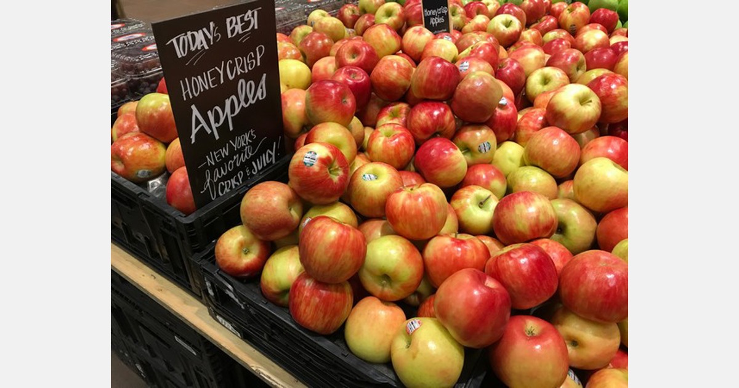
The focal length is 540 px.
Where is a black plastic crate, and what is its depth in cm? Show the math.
Location: (175, 226)
Edges: (111, 240), (286, 181)
Size in the image = √((286 − 111)² + (240 − 181)²) = 185 px
True size ≈ 26.0 cm
Distance from the camera = focal length × true size / size in the image = 540 × 26.0 / 185 = 75.9 cm
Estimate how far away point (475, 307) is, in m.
0.550
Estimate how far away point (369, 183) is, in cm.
71.6
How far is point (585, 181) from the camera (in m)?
0.744
